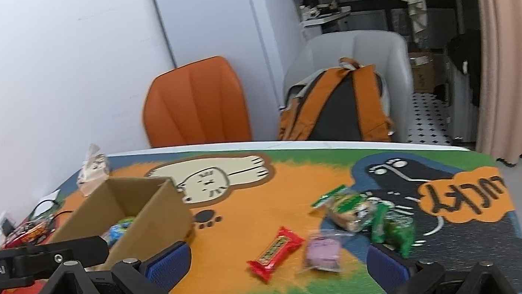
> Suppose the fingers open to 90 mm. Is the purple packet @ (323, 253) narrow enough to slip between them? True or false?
true
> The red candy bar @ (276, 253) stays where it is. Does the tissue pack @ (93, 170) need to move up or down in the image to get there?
down
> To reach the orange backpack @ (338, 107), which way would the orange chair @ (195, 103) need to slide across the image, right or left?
right
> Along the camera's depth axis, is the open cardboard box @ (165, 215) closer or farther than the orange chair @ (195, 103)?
closer
